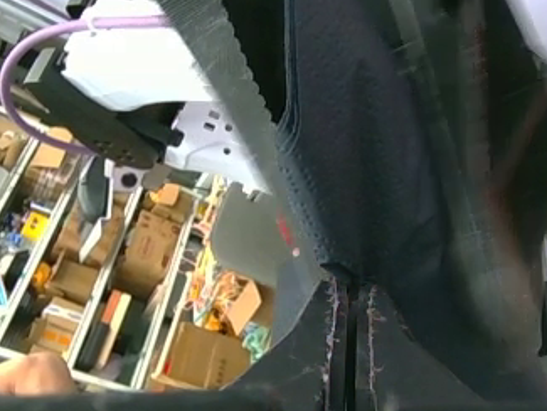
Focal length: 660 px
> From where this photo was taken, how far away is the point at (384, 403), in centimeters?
7.6
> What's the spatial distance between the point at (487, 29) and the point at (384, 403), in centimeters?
11.7
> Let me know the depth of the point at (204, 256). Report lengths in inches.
146.3
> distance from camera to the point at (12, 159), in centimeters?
436.6
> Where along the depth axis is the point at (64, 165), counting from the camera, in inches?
174.1
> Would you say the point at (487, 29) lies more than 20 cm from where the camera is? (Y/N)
N.
